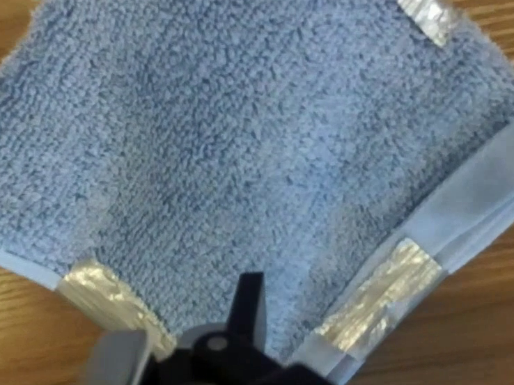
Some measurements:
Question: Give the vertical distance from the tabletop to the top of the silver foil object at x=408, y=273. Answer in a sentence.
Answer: Its top is 2.3 centimetres up.

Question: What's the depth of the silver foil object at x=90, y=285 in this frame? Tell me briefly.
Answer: Roughly 19.5 centimetres from the viewpoint.

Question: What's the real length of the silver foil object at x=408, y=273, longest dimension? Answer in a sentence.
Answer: I'd guess 5.1 centimetres.

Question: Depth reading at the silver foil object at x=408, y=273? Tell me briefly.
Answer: Looks like 19.5 centimetres.

